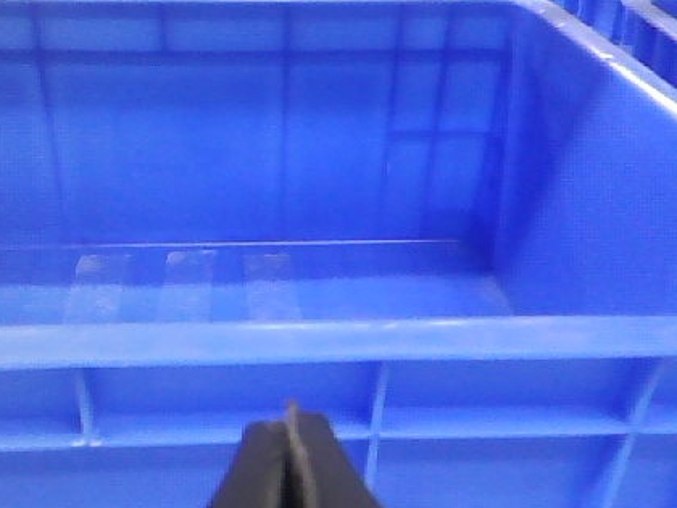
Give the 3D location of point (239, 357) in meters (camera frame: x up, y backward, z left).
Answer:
(-0.023, -0.174, 0.022)

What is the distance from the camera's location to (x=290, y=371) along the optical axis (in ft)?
0.604

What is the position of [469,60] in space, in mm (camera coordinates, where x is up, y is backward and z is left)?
(113, -474, -76)

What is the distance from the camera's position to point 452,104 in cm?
48.7

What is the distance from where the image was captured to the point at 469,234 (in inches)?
20.78

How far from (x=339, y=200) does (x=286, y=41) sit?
10.9 cm

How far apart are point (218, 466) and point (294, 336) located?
44 mm

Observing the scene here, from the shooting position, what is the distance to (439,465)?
8.17 inches

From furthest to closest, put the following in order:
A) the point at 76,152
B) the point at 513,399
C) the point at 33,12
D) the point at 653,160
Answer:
1. the point at 76,152
2. the point at 33,12
3. the point at 653,160
4. the point at 513,399

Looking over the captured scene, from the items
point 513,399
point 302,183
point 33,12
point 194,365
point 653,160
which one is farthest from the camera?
point 302,183

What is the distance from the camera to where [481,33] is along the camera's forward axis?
46.7 centimetres

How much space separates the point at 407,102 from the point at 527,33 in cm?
7.6

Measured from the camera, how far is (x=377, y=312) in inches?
18.48

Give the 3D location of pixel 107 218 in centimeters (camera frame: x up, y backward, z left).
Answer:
(2.3, -49.3, 14.6)

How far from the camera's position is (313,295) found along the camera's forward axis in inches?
18.76

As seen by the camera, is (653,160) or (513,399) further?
(653,160)

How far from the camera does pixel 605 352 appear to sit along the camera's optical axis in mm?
184

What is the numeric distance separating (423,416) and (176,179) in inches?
12.85

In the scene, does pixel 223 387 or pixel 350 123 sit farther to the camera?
pixel 350 123

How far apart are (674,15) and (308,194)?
0.234 meters

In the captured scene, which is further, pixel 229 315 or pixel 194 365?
pixel 229 315

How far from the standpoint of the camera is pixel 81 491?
197 millimetres

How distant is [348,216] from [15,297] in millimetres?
212
